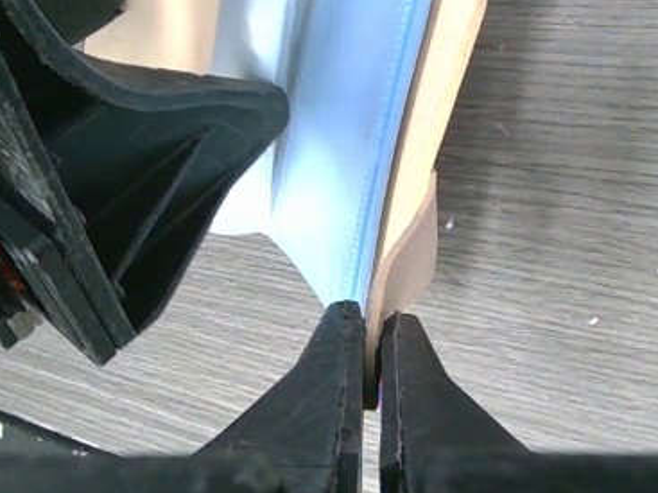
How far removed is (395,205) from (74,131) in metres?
0.07

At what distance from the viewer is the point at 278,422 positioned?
91mm

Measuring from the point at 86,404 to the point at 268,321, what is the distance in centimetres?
11.7

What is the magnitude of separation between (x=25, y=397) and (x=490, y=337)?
237 mm

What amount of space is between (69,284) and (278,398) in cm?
7.2

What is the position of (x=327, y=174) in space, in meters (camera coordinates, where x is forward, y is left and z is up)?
(0.201, 0.000, 0.019)

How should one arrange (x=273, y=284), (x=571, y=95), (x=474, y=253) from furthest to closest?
(x=273, y=284) → (x=474, y=253) → (x=571, y=95)

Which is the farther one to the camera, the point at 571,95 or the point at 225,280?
the point at 225,280

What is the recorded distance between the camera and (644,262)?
20.1 cm

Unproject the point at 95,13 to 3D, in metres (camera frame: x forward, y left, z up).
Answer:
(0.237, 0.069, 0.070)

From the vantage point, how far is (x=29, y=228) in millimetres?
147

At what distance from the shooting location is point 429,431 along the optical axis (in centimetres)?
8.7

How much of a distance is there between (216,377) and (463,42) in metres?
0.18

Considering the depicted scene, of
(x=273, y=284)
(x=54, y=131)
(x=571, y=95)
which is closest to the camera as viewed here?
(x=54, y=131)

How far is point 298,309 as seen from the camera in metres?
0.27

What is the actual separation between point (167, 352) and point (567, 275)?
165 mm

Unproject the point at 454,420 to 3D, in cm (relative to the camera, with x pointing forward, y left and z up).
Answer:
(9.0, -1.5, -2.0)

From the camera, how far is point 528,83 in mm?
205

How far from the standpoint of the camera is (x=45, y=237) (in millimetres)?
148

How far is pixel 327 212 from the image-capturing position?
20.3 cm

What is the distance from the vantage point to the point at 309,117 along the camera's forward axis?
20.4cm

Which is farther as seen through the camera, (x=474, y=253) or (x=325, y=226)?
(x=474, y=253)

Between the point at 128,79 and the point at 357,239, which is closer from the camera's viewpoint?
the point at 128,79
